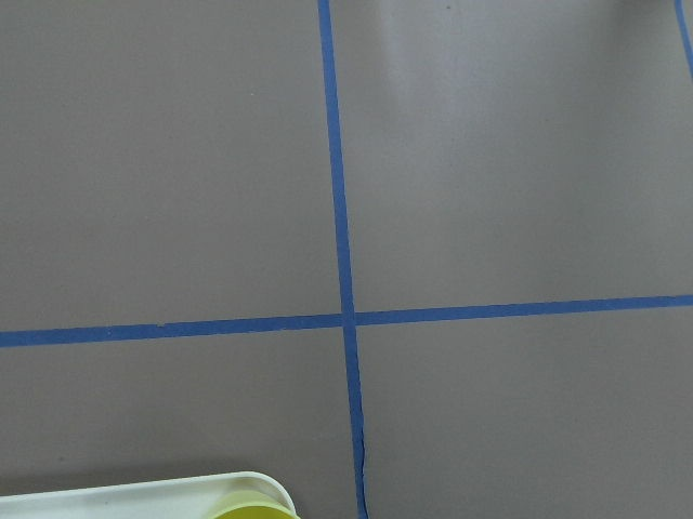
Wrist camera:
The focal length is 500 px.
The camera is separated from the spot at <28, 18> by thirty-seven centimetres.
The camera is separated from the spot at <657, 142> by forty-nine centimetres.
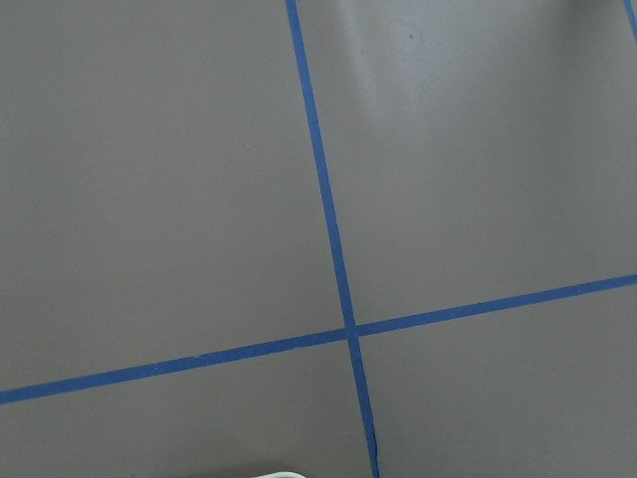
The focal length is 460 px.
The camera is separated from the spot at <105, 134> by forty-one centimetres.
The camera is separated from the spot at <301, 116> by forty-four centimetres.
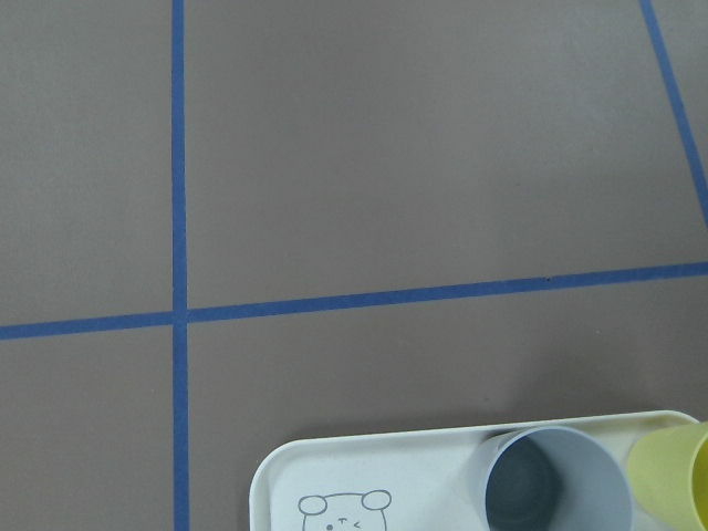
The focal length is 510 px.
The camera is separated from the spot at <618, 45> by forty-three centimetres.
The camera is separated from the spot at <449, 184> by forty centimetres.
